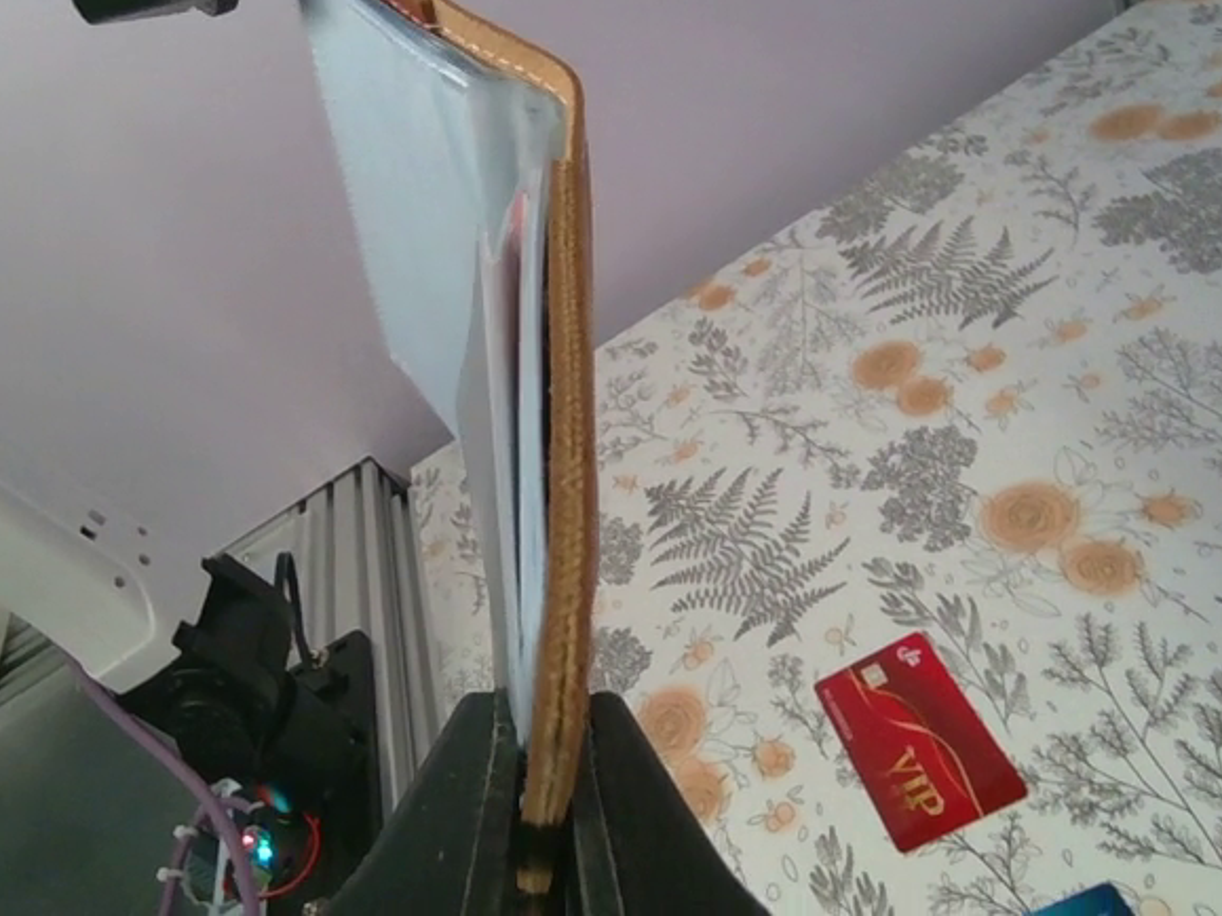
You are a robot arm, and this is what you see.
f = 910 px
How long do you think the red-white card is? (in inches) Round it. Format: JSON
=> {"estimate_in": 3}
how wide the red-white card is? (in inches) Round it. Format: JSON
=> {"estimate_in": 2}
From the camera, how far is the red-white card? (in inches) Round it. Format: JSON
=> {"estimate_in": 14}
